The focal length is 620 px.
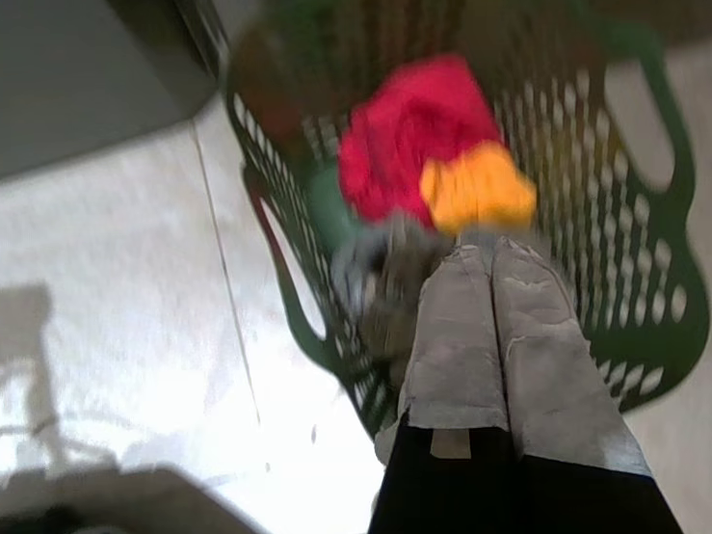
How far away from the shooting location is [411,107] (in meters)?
0.586

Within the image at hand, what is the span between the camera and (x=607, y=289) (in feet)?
1.849

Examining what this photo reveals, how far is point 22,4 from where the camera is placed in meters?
0.486

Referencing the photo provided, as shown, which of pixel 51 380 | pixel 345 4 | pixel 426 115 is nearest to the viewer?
pixel 345 4

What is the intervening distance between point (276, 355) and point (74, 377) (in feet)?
0.704

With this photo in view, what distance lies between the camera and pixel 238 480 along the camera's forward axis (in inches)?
26.84

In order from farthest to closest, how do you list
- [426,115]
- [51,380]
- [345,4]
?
1. [51,380]
2. [426,115]
3. [345,4]

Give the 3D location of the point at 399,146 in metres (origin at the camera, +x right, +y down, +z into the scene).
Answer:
(0.043, -0.117, 0.610)

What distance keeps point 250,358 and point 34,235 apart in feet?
0.898

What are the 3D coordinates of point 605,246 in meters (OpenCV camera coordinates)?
(0.227, -0.020, 0.546)

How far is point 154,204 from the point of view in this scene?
29.01 inches

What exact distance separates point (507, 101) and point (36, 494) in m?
0.633

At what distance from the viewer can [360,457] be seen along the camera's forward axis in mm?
684

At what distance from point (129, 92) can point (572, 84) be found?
0.419 m

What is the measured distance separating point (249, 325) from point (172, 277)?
0.329 feet

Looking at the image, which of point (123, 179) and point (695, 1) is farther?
point (123, 179)

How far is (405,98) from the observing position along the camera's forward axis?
0.575 m

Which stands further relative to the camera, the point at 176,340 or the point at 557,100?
the point at 176,340

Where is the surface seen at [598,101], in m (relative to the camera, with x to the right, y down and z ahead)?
(0.192, -0.132, 0.476)

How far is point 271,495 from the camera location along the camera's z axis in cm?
67.8

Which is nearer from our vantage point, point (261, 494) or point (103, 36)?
point (103, 36)

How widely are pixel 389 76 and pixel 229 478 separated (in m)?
0.449

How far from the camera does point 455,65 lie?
1.939ft
